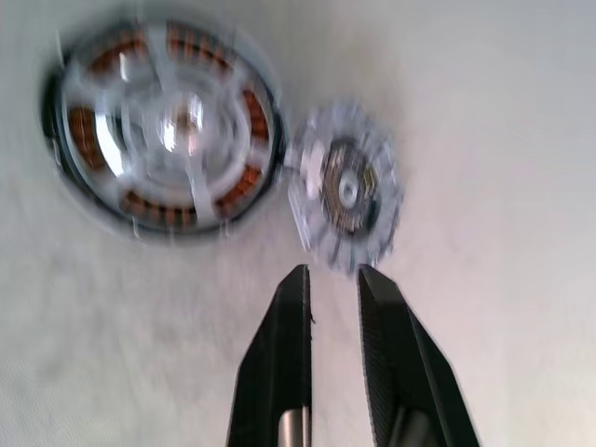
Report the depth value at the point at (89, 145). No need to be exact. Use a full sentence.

As far as I can tell, the point at (89, 145) is 0.12 m from the camera.

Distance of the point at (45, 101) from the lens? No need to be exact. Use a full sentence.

The point at (45, 101) lies at roughly 0.11 m from the camera.

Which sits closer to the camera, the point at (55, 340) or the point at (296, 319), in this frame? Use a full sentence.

The point at (55, 340) and the point at (296, 319) differ in depth, and the closer of them is the point at (296, 319).

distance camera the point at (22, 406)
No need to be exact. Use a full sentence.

Measured from the camera, the point at (22, 406) is 0.12 m away.

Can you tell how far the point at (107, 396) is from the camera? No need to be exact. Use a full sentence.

The camera is separated from the point at (107, 396) by 0.13 m.

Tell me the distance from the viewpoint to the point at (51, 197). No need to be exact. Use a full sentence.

Seen from the camera, the point at (51, 197) lies at a depth of 0.12 m.

